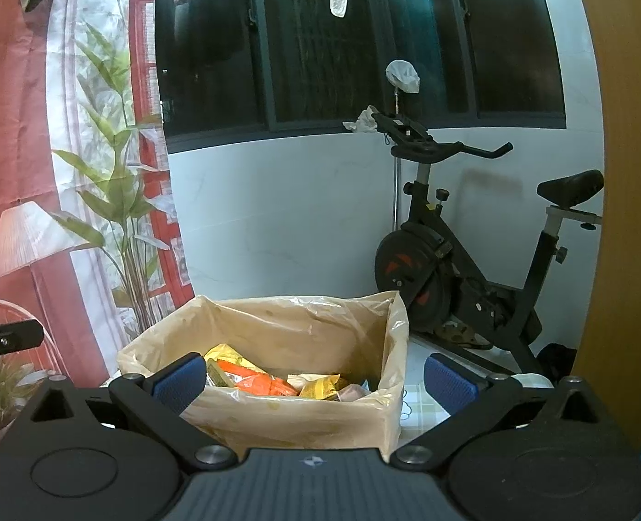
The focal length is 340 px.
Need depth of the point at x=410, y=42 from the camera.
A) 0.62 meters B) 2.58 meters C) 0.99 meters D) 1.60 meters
D
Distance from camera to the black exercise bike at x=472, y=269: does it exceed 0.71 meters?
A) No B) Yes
B
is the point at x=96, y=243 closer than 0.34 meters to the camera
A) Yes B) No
B
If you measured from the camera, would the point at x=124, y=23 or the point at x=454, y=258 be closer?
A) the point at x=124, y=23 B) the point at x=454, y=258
A
